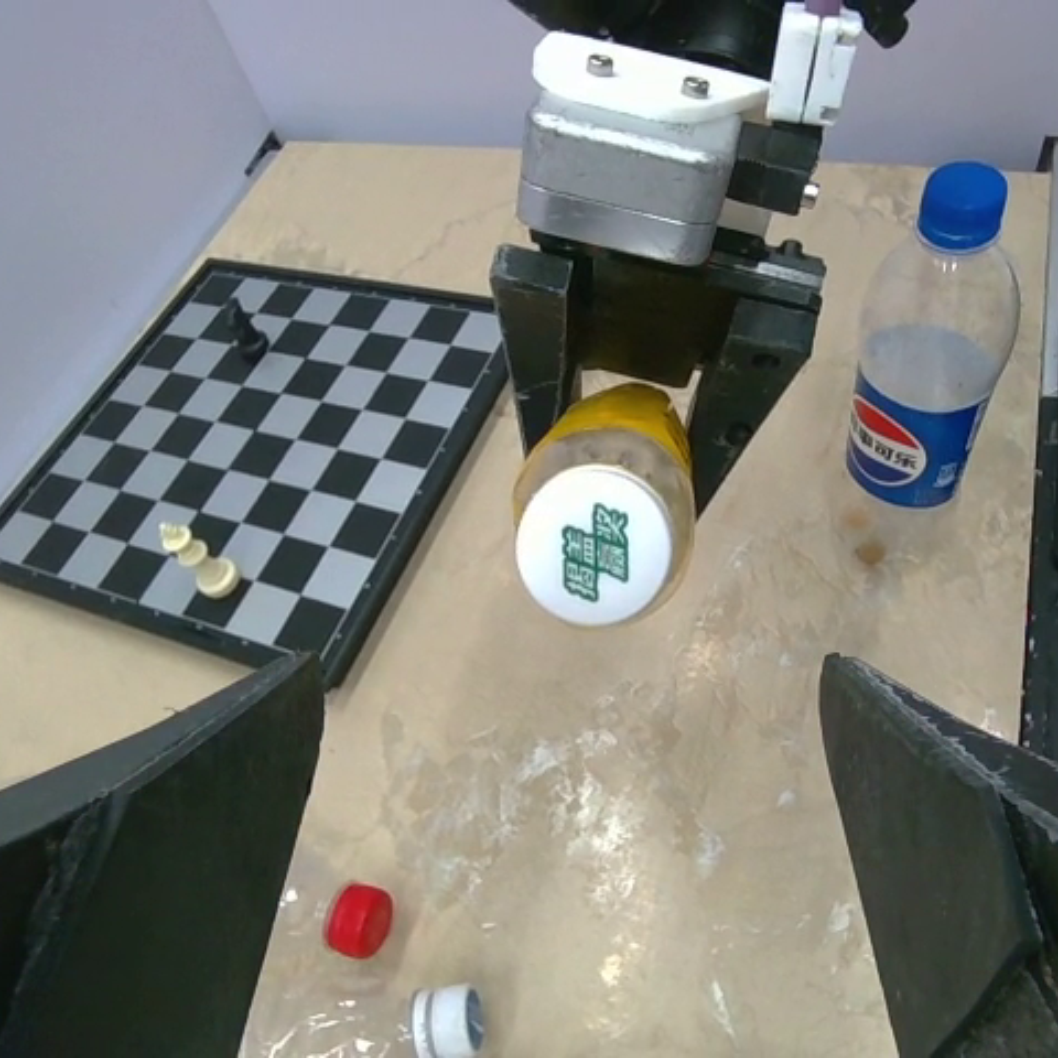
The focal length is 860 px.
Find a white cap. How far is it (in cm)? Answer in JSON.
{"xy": [594, 545], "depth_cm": 15.9}
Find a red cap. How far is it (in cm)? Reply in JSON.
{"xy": [360, 920], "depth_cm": 39.4}
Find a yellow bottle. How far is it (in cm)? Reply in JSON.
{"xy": [605, 494], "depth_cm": 15.8}
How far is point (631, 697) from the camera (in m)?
0.478
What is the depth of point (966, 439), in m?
0.400
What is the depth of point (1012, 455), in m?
0.526
